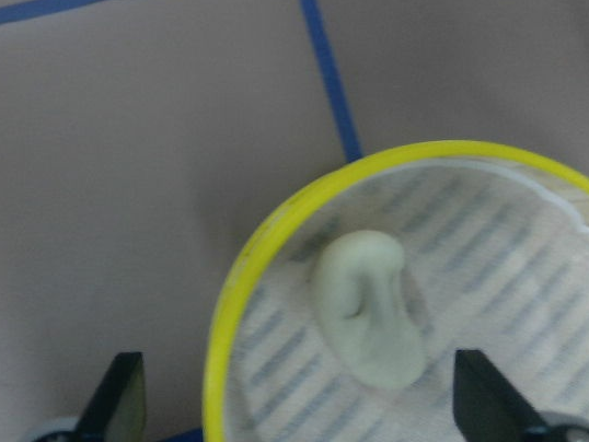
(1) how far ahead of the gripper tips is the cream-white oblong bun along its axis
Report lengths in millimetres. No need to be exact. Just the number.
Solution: 83
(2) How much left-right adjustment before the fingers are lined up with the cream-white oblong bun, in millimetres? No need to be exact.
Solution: right by 41
